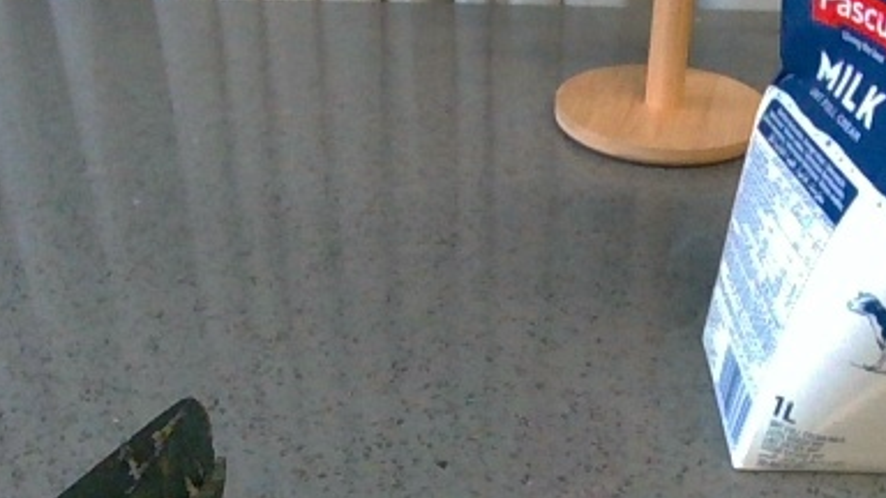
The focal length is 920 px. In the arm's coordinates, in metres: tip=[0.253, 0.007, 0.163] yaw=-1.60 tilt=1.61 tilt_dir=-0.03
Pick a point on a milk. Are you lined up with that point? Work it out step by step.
Milk: at (882, 162)
Going straight down, the gripper lands: below the image
Gap right in the image ~ 0.093 m
Gap up in the image ~ 0.142 m
Image right, in the arm's axes = (cos(yaw), sin(yaw)) = (cos(-1.60), sin(-1.60)) = (-0.029, -1.000)
Image up, in the arm's axes = (-sin(yaw), cos(yaw)) = (1.000, -0.029)
Move = gap right * image right + gap up * image up = 0.093 * (-0.029, -1.000) + 0.142 * (1.000, -0.029) = (0.139, -0.097) m
Goal = tip + move = (0.253, 0.007) + (0.139, -0.097) = (0.392, -0.090) m
Length of the move = sqrt(0.139**2 + (-0.097)**2) = 0.169 m
Lined up (within 0.02 m)? 0.169 >= 0.02, so no
